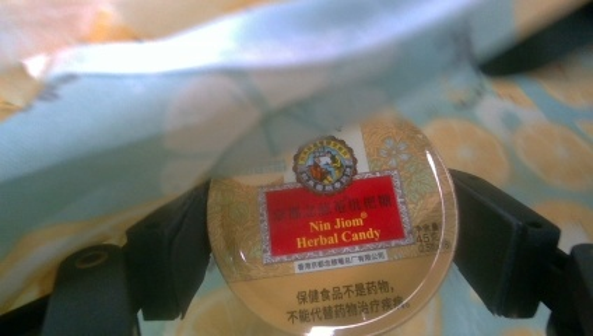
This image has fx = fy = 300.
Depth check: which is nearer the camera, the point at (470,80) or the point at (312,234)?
point at (312,234)
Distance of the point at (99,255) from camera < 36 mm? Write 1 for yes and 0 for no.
0
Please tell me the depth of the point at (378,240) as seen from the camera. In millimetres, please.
71
